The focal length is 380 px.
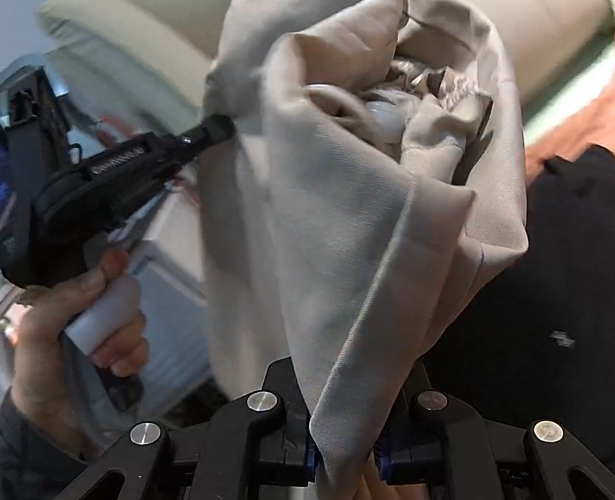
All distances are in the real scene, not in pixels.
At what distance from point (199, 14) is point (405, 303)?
689 mm

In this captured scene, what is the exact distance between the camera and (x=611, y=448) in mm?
175

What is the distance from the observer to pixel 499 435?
0.067 m

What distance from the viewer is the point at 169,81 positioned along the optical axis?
1.647 feet

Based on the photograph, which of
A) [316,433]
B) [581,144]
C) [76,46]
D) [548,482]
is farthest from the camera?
[76,46]

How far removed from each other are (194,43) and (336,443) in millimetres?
686

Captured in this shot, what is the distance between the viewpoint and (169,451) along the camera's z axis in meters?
0.068

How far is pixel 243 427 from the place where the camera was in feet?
0.239

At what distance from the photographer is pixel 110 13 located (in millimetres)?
481

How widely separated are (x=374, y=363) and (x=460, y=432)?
0.078ft

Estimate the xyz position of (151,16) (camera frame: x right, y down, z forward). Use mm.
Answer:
(-288, -406, 545)

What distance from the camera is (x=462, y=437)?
0.065m

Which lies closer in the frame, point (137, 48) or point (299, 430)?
point (299, 430)

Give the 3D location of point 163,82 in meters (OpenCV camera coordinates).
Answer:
(-0.219, -0.245, 0.503)

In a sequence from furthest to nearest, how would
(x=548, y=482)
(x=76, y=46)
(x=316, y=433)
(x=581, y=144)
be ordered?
(x=76, y=46) → (x=581, y=144) → (x=316, y=433) → (x=548, y=482)

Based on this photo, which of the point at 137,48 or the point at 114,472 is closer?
the point at 114,472

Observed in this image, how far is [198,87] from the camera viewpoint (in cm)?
52.6

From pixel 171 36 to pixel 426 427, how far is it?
658mm

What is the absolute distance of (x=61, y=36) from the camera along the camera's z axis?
1.533 feet

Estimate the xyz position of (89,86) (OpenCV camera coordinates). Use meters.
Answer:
(-0.387, -0.274, 0.542)

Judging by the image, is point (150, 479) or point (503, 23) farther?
point (503, 23)

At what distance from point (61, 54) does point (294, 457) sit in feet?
2.320
